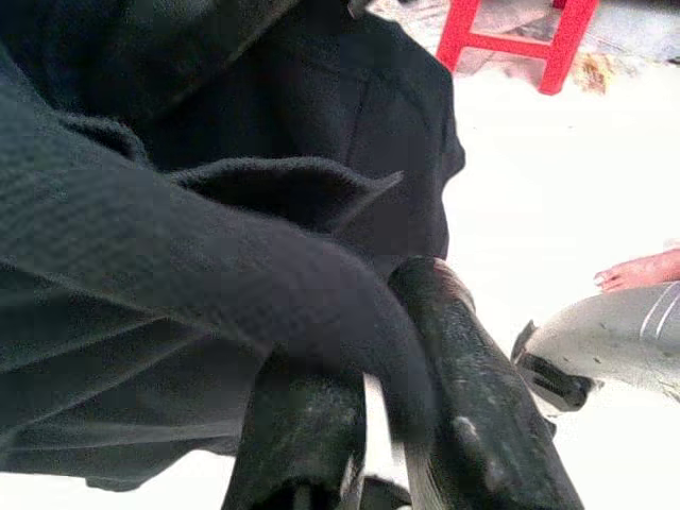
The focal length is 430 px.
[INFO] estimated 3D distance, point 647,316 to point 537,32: 110.7 centimetres.
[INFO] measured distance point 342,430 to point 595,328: 37.3 centimetres.
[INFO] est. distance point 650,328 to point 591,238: 73.4 centimetres.
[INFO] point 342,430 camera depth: 5.6 centimetres.
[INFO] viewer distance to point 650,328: 31.2 centimetres.
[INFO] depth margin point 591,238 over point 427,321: 89.3 centimetres.
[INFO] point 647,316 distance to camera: 31.8 centimetres.
